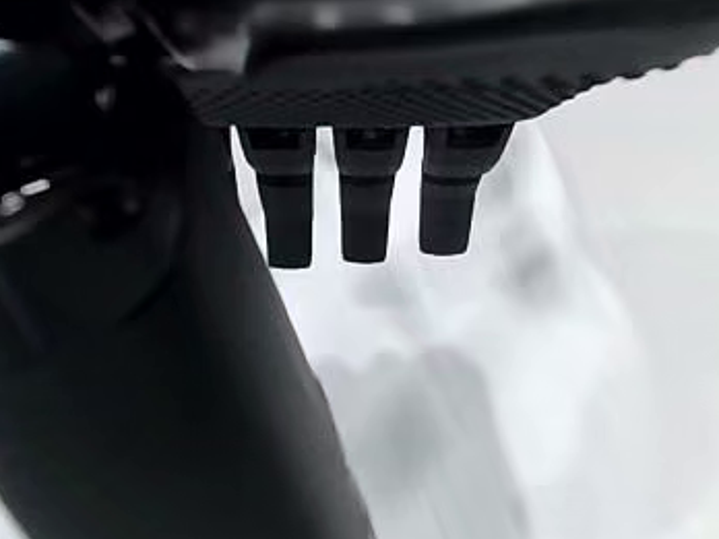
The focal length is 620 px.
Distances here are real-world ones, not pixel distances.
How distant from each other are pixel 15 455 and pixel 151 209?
0.03 m

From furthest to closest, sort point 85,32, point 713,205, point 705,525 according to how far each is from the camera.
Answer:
point 713,205
point 705,525
point 85,32

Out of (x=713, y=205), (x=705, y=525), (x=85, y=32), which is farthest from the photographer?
(x=713, y=205)

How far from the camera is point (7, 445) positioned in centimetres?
6.7

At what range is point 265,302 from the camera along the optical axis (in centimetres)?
8.0

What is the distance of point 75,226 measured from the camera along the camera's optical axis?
0.192ft

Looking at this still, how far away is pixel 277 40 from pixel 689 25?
47 millimetres

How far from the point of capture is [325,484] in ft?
0.29

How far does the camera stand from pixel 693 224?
29.5cm

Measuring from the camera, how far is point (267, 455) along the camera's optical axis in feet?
0.26

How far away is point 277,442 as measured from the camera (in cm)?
8.1

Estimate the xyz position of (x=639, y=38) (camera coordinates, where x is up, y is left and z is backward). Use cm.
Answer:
(2.6, -3.1, -7.4)

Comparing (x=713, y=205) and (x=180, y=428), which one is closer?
(x=180, y=428)

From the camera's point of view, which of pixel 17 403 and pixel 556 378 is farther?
pixel 556 378

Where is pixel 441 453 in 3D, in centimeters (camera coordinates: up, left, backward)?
(-7.4, -3.2, -25.2)

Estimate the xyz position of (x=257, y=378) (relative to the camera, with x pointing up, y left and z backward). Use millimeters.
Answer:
(-14, 13, -78)

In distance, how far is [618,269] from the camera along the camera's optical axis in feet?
0.95

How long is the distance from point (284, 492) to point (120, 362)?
0.03m

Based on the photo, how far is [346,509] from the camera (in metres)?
0.10

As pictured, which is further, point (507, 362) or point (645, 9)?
point (507, 362)

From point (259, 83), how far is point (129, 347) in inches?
1.30

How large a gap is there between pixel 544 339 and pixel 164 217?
0.779 ft

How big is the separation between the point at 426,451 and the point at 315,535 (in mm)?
172
